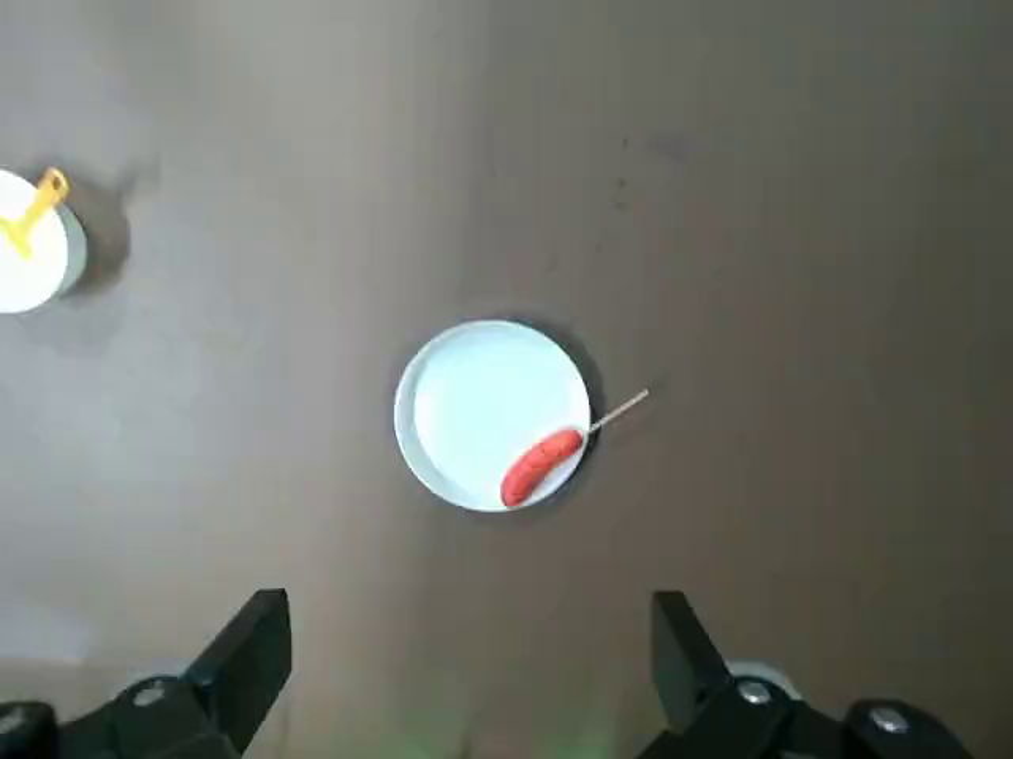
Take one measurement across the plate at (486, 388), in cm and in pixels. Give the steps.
Real span ≈ 18.2 cm
Edge pixels: (422, 481), (548, 339)
Apparent span = √((548 − 422)² + (481 − 339)²) = 190 px
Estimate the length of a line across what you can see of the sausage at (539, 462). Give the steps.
Real span ≈ 9.4 cm
Edge pixels: (502, 497), (575, 429)
Apparent span = √((575 − 502)² + (497 − 429)²) = 100 px
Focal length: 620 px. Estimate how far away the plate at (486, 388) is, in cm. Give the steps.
Depth = focal length × real span / apparent span = 620 × 18.2 / 190 = 59.4 cm
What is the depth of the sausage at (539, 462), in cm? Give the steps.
Depth = focal length × real span / apparent span = 620 × 9.4 / 100 = 58.3 cm
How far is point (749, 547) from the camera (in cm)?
62.1
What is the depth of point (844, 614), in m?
0.63
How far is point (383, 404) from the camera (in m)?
0.59
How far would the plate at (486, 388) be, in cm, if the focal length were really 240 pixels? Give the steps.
Depth = focal length × real span / apparent span = 240 × 18.2 / 190 = 23.0 cm
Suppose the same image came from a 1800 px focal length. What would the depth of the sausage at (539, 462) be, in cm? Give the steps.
Depth = focal length × real span / apparent span = 1800 × 9.4 / 100 = 169.2 cm
